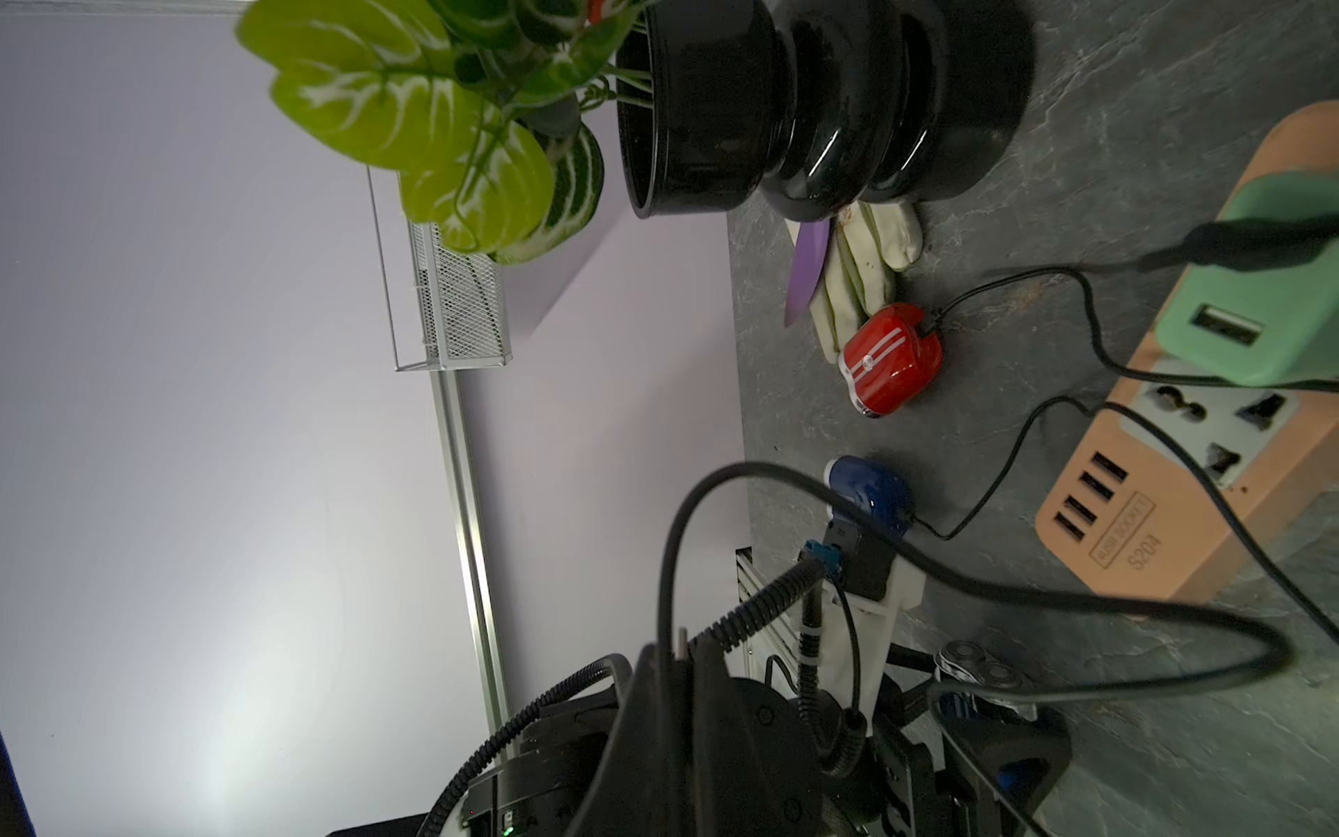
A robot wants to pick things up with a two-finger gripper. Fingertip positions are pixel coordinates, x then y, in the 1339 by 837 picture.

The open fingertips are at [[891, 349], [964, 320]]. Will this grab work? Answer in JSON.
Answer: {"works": false, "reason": "finger_hits_object"}

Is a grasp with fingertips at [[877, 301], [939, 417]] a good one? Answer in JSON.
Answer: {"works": true}

